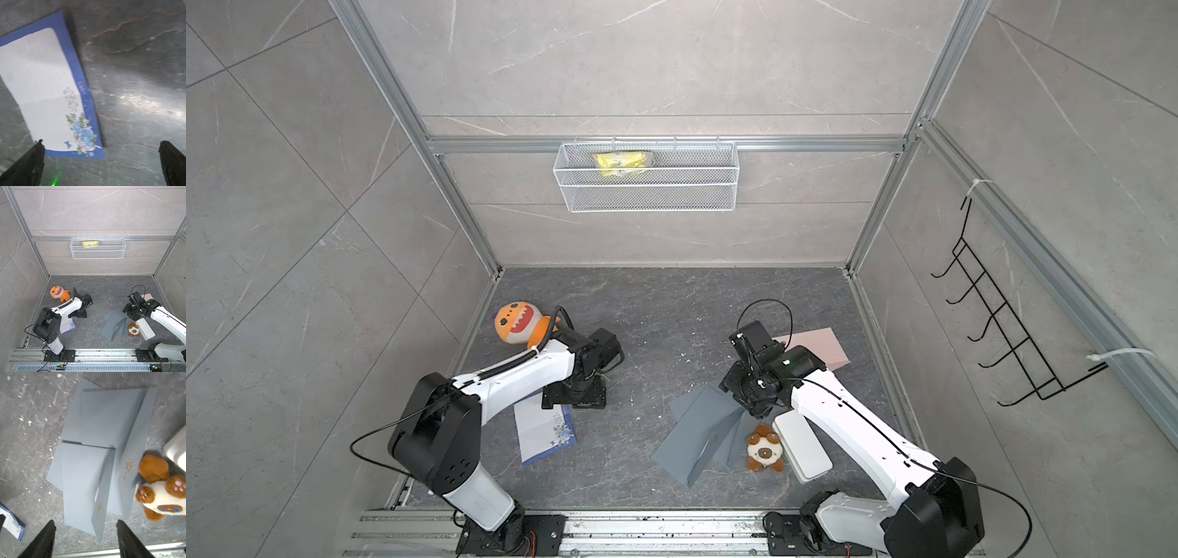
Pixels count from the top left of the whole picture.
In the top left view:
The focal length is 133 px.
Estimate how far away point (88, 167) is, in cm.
19.5
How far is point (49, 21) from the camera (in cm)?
14.1
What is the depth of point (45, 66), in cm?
16.0
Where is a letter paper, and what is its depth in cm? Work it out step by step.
Pixel: (40, 85)
Opposite edges: (25, 26), (69, 157)
Size in the image = sqrt((69 - 25)^2 + (157 - 26)^2) = 138 px
Physical size: about 17.3 cm
Depth = focal length * physical size / size in the image = 133 * 17.3 / 138 = 16.7 cm
